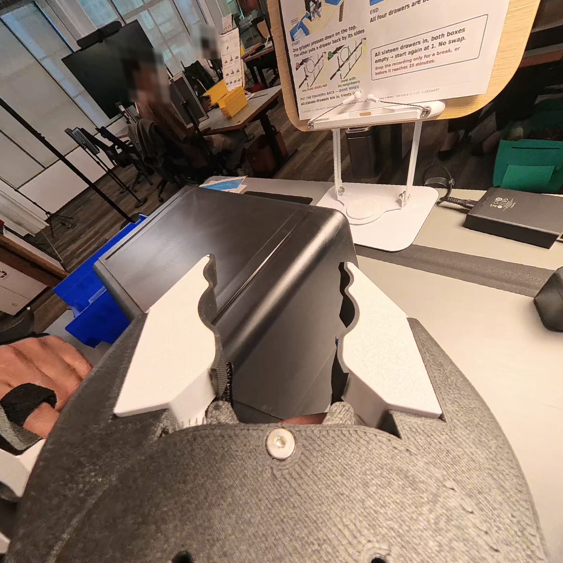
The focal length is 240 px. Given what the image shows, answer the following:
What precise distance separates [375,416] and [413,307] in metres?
0.304

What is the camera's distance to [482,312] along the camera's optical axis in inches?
11.46

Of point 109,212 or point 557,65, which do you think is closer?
point 557,65

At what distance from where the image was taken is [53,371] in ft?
0.703

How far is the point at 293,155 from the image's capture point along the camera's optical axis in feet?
9.117

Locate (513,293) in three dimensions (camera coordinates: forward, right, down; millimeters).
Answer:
(291, 286, 14)

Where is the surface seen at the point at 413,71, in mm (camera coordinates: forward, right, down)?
(301, 169, -268)

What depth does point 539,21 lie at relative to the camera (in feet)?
3.150

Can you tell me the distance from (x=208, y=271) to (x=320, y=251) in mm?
82

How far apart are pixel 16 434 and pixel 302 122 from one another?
21.35 inches

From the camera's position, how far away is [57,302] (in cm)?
280.1

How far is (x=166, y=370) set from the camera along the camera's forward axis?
0.069 metres

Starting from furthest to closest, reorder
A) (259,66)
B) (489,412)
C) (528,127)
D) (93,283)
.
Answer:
(259,66)
(528,127)
(93,283)
(489,412)

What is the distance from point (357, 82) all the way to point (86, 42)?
261.52 inches

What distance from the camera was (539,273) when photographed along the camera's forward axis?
0.962 ft

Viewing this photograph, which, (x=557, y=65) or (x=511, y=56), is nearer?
(x=511, y=56)

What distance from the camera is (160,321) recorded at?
86 millimetres
